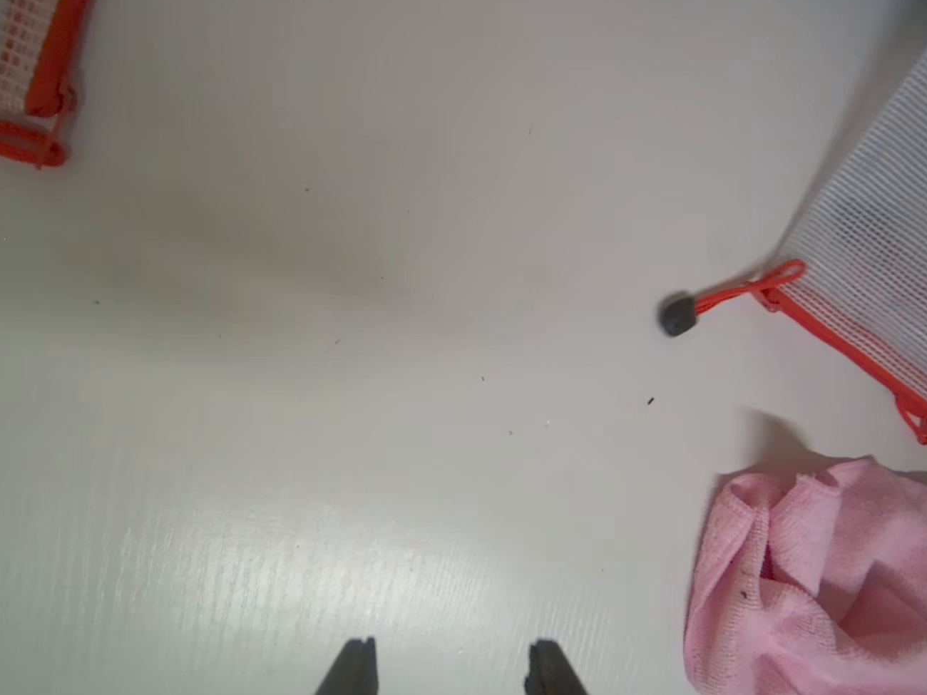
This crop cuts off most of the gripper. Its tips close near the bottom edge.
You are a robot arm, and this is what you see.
By how much, and which way, is the pink cloth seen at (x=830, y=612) off to the side of the gripper (centimeters)?
Answer:
22.4 cm to the right
how much further does the gripper need to advance to be level with the pink cloth
Use centimeters.
Answer:
13.5 cm
